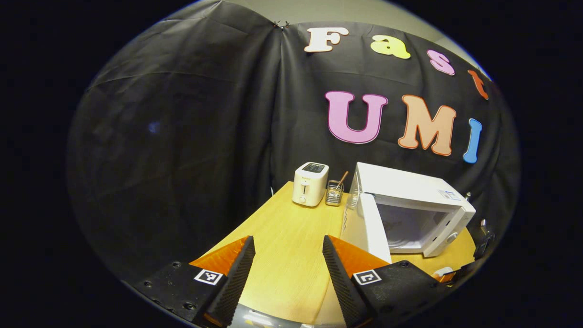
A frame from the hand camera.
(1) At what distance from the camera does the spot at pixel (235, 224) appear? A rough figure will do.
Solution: About 723 millimetres
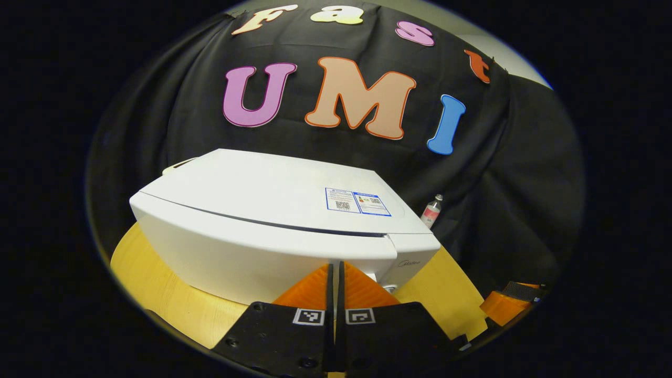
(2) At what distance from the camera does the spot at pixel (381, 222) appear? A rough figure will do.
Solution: About 184 millimetres
